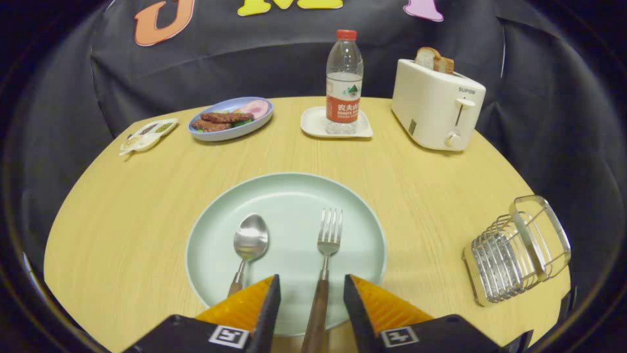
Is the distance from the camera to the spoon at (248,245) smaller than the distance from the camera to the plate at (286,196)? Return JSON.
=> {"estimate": true}
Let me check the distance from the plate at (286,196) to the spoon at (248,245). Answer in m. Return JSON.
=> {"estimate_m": 0.090}
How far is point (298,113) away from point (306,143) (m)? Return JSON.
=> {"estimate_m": 0.152}
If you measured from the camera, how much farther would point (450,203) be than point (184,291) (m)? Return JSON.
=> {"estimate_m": 0.093}
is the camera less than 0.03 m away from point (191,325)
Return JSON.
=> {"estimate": false}
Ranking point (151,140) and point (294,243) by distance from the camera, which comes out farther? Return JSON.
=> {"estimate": "point (151,140)"}
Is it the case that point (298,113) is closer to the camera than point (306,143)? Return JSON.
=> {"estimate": false}
